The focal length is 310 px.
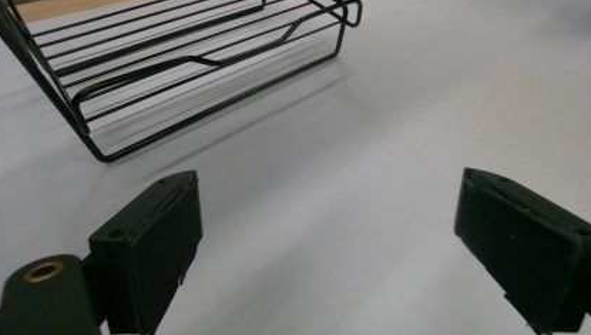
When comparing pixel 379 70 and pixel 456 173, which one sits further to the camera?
pixel 379 70

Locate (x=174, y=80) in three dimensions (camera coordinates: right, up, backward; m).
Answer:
(-0.093, 0.067, -0.238)

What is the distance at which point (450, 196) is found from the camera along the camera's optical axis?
0.182m

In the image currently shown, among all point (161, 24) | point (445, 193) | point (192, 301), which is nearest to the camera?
point (192, 301)

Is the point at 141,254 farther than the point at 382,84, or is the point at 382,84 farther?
the point at 382,84

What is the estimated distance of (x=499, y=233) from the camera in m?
0.076

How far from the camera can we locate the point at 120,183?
0.586ft

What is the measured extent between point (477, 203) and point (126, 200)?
169mm

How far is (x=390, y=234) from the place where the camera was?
165 millimetres

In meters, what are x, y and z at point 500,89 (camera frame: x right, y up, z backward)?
(0.167, 0.064, -0.249)

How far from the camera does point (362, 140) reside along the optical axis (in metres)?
0.207

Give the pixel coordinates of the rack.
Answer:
(187, 63)

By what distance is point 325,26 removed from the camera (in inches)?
10.86

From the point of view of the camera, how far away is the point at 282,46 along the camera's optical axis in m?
0.274

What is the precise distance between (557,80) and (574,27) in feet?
0.377

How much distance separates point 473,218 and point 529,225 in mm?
16

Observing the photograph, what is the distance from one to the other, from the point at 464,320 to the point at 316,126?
13.8 cm

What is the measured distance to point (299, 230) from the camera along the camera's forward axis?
0.539 ft
